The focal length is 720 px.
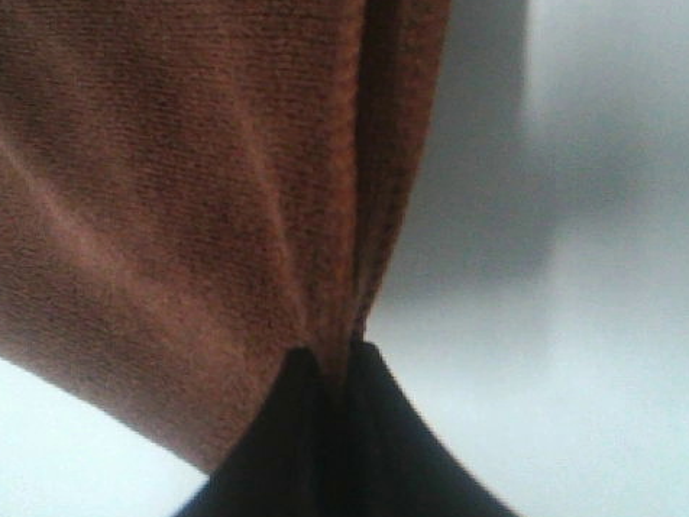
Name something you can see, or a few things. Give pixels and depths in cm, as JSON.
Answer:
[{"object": "cloth", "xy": [122, 122], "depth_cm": 16.0}]

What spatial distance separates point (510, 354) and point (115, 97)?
103mm

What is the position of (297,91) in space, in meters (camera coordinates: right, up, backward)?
(-0.009, 0.031, -0.131)

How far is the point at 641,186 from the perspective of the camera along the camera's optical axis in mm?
127

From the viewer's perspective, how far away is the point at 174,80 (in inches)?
6.02

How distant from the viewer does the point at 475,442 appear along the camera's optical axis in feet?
0.56

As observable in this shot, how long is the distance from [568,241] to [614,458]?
0.162ft

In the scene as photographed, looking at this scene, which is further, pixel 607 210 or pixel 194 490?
pixel 194 490

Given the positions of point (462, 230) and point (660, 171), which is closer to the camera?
point (660, 171)

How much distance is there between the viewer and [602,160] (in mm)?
129

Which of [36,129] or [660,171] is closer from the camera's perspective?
[660,171]

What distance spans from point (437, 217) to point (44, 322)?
11.3 centimetres

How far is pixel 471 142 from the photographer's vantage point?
13.8cm

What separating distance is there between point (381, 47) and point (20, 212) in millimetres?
118

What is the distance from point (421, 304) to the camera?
162 millimetres

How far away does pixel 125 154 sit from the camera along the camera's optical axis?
162 mm

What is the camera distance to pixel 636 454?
15.2 cm

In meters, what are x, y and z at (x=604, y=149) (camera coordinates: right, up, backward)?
(0.045, 0.019, -0.127)
